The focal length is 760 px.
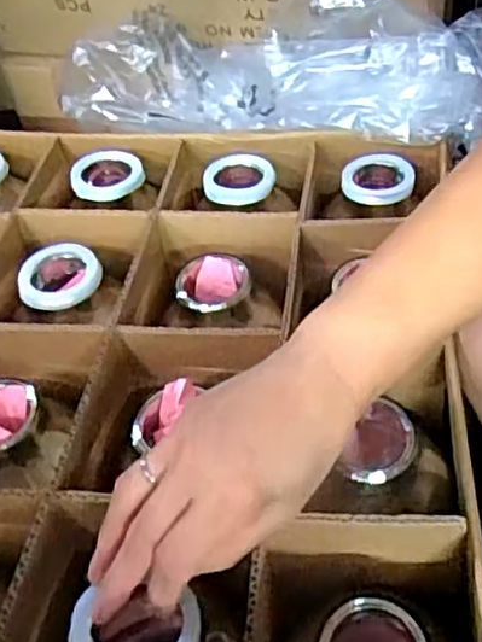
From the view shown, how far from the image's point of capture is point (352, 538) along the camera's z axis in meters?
0.42

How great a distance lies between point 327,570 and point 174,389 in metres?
0.13

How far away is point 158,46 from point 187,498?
43.4 cm

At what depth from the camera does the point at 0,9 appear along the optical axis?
743 mm

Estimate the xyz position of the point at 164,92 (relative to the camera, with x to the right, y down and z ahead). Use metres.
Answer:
(-0.072, -0.214, 0.694)

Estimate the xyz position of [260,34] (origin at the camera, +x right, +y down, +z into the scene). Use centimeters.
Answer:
(1.7, -26.6, 67.5)

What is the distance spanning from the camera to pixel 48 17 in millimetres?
725

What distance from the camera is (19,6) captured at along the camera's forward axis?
72.9cm

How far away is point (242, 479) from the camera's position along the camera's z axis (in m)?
0.35

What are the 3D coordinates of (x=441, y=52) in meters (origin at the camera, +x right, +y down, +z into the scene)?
(0.161, -0.214, 0.572)

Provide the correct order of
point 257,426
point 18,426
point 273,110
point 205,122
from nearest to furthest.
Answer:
point 257,426 < point 18,426 < point 273,110 < point 205,122

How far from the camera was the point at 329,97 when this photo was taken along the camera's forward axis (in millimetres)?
602

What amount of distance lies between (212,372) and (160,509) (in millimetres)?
162

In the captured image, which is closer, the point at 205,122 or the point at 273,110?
the point at 273,110

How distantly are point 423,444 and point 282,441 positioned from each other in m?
0.17

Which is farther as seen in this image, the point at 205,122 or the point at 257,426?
the point at 205,122

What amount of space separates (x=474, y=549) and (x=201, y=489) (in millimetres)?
142

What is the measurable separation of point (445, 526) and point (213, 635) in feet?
0.44

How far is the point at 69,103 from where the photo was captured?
2.206ft

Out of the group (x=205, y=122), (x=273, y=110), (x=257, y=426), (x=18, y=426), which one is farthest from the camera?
(x=205, y=122)

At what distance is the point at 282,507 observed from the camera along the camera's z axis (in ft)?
1.24

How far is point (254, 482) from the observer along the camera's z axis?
0.36 m
